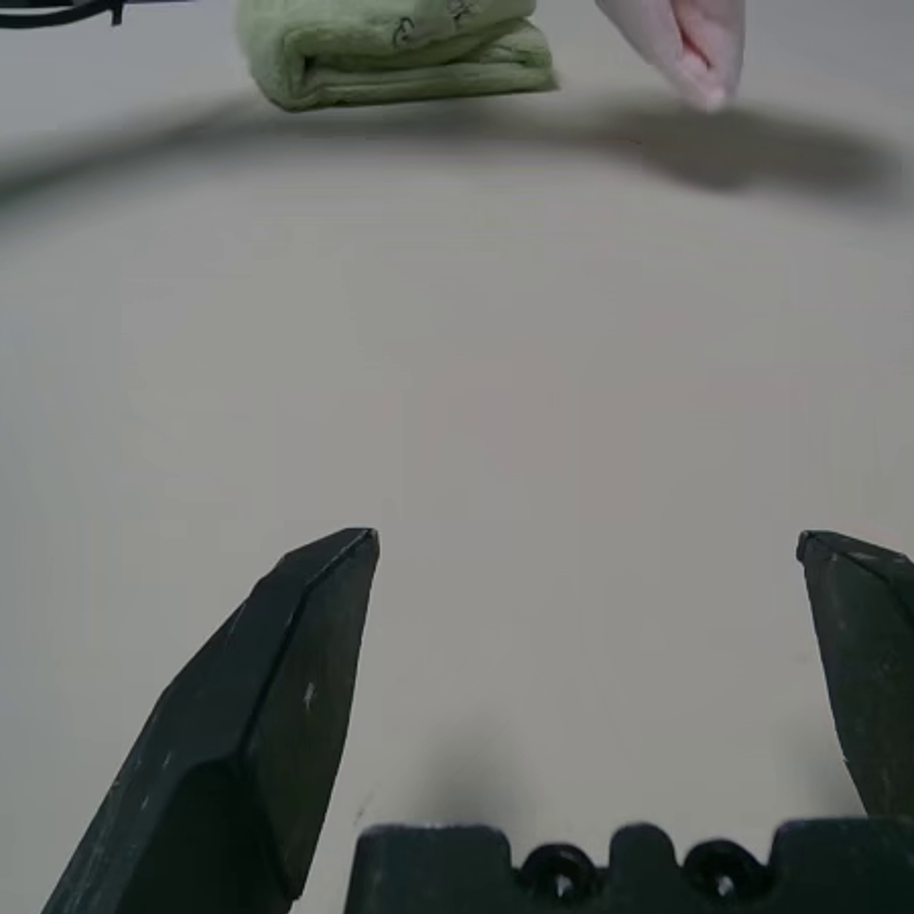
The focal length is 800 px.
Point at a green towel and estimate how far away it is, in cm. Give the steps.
Location: (319, 51)
Opposite edges: (246, 55), (549, 55)
Size in the image = 549 - 246 = 303 px
Real size ≈ 17.3 cm
Distance from the camera = focal length × real size / size in the image = 800 × 17.3 / 303 = 45.7 cm
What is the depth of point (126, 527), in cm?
20.0
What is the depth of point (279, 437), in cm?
22.8
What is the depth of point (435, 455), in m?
0.222
